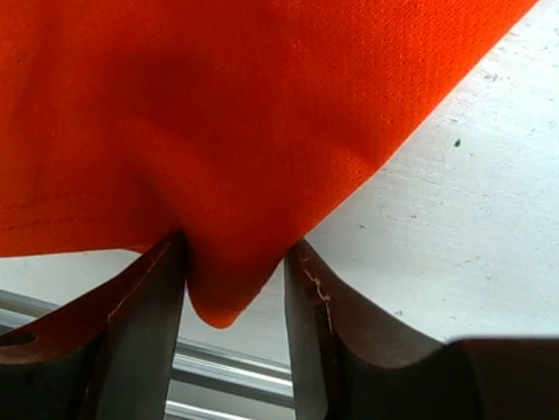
farther from camera: pixel (x=289, y=372) or the orange cloth @ (x=229, y=288)?
=> Pixel (x=289, y=372)
Measure the straight-line distance from pixel (x=470, y=251) to the orange cloth @ (x=229, y=288). Answer in cm.
=> 6.9 cm
Camera distance of pixel (x=167, y=277), in cm?
=> 12.1 cm
From where the camera stands, is pixel (x=363, y=119) or pixel (x=470, y=251) closer?
=> Pixel (x=363, y=119)
Tell me the distance between pixel (x=80, y=215) and pixel (x=32, y=237). Answer in cm.
=> 1.4 cm
Would pixel (x=32, y=237) be more than 20 cm from the camera in this shot? Return a boolean.
=> False
In this photo, does pixel (x=358, y=280) lie less than 30 cm from the point the shot was taken from? Return a boolean.
=> True
How much distance separates the camera from pixel (x=80, y=215), in cm?
=> 13.7 cm
